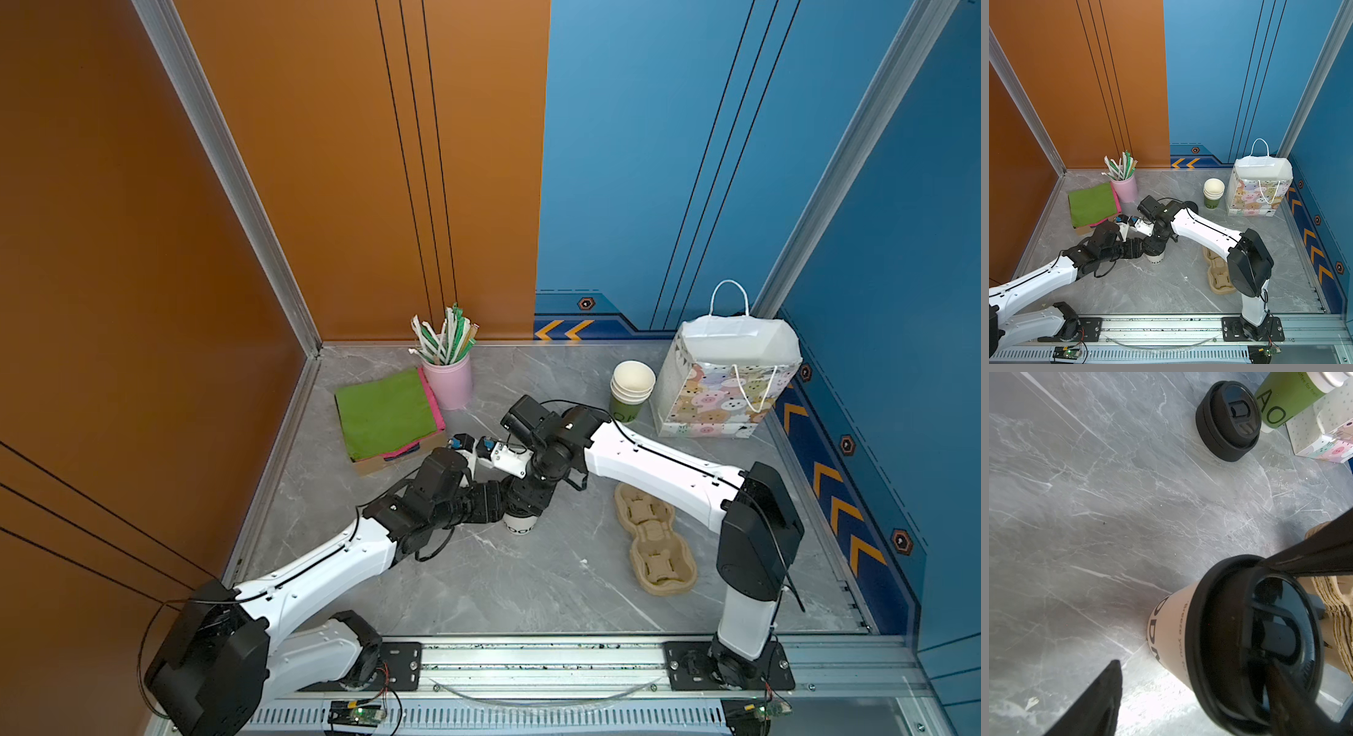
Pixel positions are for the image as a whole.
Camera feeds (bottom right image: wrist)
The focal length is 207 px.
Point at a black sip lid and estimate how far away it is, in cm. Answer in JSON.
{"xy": [1257, 643], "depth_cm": 9.5}
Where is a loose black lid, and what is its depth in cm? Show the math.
Location: (1228, 420)
Opposite edges: (1203, 441), (1254, 398)
Apparent span = sqrt((1254 - 1203)**2 + (441 - 398)**2) = 67 px
True span ~ 8.8 cm
Depth = focal length * true span / apparent span = 207 * 8.8 / 67 = 27.2 cm
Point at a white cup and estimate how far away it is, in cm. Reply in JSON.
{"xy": [1177, 633], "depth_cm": 12.1}
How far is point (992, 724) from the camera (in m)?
0.13
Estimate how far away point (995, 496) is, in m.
0.15
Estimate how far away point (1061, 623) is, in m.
0.16
